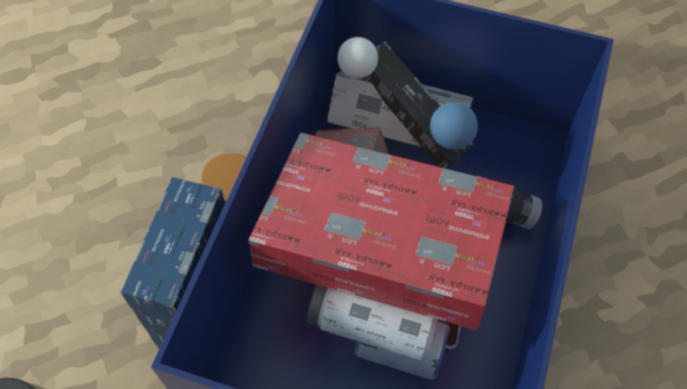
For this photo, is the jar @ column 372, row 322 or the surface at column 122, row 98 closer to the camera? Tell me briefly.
The jar @ column 372, row 322.
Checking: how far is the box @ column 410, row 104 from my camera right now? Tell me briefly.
It's about 43.8 in away.
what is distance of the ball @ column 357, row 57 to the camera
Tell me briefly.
Approximately 41.9 in.
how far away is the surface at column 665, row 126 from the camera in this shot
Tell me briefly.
Roughly 48.5 in from the viewpoint.
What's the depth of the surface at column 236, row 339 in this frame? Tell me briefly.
The surface at column 236, row 339 sits about 41.7 in away.
